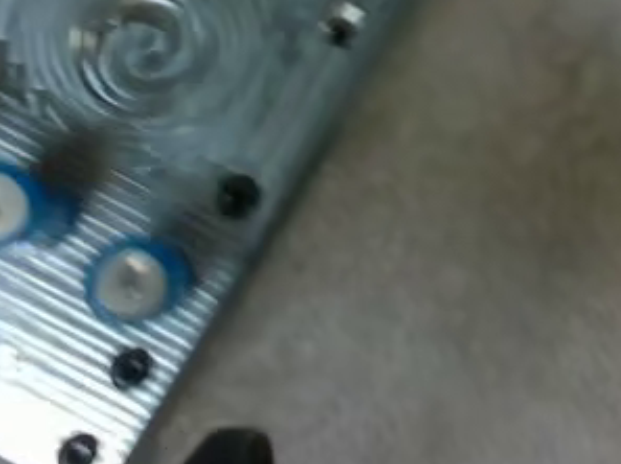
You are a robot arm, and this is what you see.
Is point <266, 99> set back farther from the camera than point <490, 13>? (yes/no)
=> no
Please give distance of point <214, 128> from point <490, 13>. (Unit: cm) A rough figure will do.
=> roughly 10 centimeters
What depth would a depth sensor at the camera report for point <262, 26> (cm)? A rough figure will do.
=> roughly 30 centimeters
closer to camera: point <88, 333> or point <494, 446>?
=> point <88, 333>
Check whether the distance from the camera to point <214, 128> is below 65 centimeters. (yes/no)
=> yes
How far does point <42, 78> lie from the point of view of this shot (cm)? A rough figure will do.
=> roughly 30 centimeters
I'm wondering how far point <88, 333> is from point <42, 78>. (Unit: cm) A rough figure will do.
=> roughly 6 centimeters
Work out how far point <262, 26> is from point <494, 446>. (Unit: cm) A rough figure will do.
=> roughly 14 centimeters
